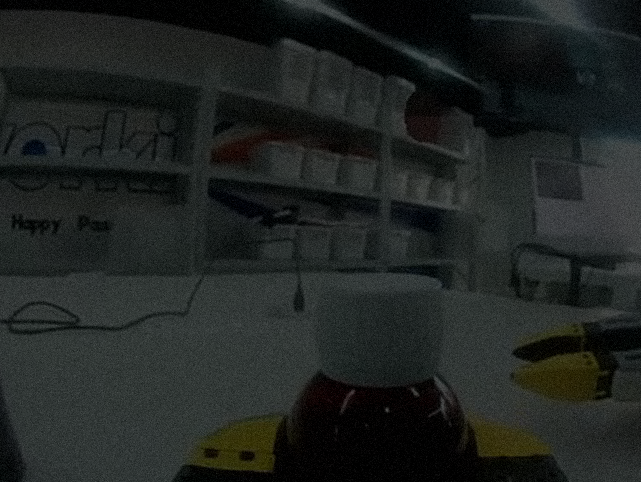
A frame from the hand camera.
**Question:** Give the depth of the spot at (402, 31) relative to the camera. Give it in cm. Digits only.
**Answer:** 333.0

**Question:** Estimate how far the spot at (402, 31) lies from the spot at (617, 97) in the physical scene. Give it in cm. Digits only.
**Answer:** 320.6

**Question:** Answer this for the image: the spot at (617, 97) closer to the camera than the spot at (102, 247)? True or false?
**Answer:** true

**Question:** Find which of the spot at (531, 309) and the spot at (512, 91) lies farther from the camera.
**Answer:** spot at (512, 91)

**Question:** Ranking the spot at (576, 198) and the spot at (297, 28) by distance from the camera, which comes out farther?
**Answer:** spot at (297, 28)

